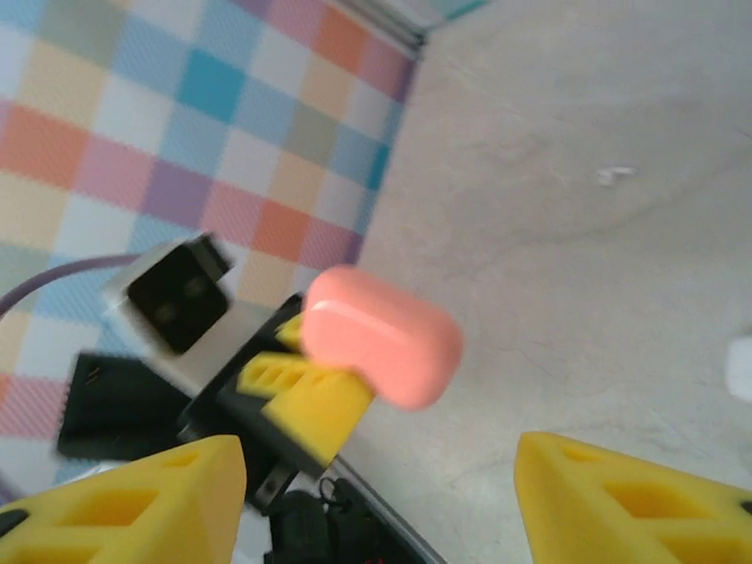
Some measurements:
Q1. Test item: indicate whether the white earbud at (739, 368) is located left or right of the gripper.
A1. Right.

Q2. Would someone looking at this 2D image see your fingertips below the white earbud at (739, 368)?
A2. Yes.

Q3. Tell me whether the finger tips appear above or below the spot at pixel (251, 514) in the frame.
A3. Above.

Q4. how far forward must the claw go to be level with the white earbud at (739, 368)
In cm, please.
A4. 19.2 cm.

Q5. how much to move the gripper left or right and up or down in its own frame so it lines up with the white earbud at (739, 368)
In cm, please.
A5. 25.4 cm to the right, 12.0 cm down.

